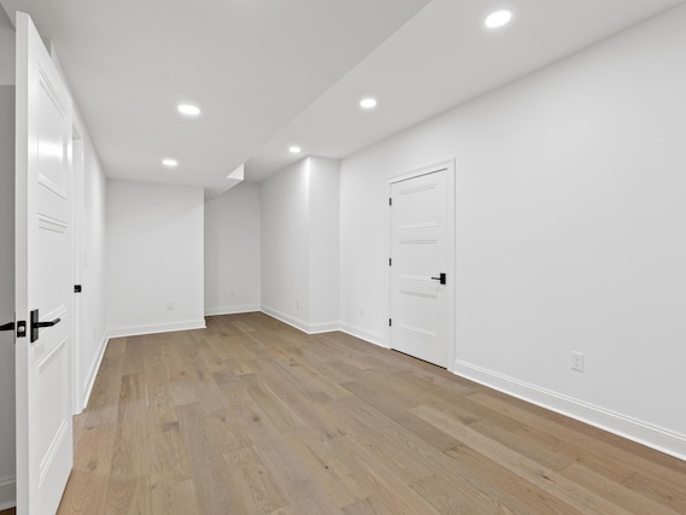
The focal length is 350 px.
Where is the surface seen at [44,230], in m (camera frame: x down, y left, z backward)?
(-0.11, 1.20, -1.37)

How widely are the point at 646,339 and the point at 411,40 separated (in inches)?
95.0

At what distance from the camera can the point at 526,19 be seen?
212 centimetres

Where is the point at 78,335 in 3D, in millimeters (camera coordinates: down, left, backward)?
(596, 2006, -2599)

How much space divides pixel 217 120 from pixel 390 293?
271 centimetres

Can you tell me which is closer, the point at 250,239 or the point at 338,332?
the point at 338,332

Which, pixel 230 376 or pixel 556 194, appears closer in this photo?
pixel 556 194

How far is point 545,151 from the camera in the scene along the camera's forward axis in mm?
2696

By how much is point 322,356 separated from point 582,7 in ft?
11.8

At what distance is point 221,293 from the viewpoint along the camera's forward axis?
6.72 meters

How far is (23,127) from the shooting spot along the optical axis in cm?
115

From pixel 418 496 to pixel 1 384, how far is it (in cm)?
205

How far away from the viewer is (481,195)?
3.17 meters

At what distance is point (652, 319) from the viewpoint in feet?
7.07

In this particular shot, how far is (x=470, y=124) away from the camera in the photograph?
10.7 feet

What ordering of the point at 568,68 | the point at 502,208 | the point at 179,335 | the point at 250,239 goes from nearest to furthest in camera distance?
1. the point at 568,68
2. the point at 502,208
3. the point at 179,335
4. the point at 250,239

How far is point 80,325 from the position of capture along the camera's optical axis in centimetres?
264

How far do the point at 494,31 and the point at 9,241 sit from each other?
2.95 m

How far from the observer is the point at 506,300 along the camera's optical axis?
9.69 ft

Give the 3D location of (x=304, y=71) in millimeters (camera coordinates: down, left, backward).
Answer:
(-1069, 223, -1993)

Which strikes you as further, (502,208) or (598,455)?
(502,208)

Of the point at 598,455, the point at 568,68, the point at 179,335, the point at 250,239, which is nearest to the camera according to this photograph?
the point at 598,455

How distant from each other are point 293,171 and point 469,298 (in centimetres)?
345
